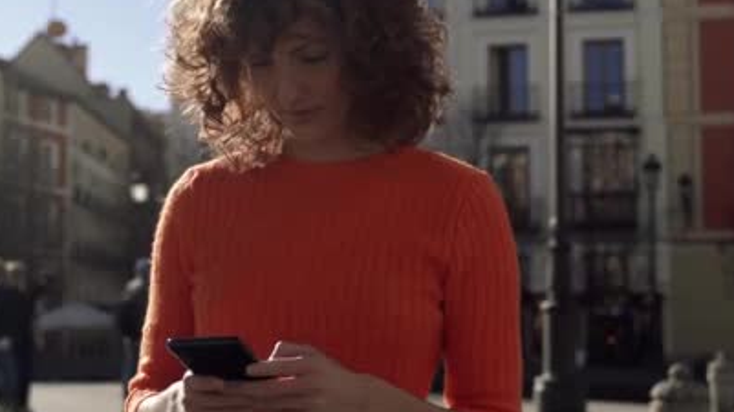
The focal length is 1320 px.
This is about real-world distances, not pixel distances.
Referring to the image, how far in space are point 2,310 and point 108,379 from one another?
13469mm

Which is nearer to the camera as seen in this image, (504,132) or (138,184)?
(138,184)

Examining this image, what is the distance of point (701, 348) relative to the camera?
113 ft

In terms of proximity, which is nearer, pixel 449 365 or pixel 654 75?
pixel 449 365

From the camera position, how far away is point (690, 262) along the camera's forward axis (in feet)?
116

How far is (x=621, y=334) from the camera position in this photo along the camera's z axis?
34814 mm

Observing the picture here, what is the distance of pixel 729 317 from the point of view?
3458 centimetres

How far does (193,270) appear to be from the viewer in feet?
6.49

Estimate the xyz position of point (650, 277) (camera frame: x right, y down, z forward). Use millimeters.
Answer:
(7564, 1904, 35008)

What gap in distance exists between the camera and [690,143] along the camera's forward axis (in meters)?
35.7

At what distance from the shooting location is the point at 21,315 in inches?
558

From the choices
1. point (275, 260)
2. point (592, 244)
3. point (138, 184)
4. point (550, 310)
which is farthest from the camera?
point (592, 244)

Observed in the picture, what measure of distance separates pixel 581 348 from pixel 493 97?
745 cm

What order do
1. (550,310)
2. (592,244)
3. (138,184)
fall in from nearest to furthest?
(550,310) → (138,184) → (592,244)

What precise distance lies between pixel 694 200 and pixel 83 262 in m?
35.5

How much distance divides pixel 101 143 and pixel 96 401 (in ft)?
168

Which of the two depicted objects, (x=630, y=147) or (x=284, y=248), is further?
(x=630, y=147)

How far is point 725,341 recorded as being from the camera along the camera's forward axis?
34.3m

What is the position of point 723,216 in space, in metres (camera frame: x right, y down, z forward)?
(9.59, 0.30, 35.20)

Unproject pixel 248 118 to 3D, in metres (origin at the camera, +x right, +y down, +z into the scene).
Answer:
(-0.18, -0.13, 2.01)

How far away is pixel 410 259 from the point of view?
1836 millimetres

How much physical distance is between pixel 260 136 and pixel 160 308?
302 mm

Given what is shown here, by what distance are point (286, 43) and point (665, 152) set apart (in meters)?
34.9
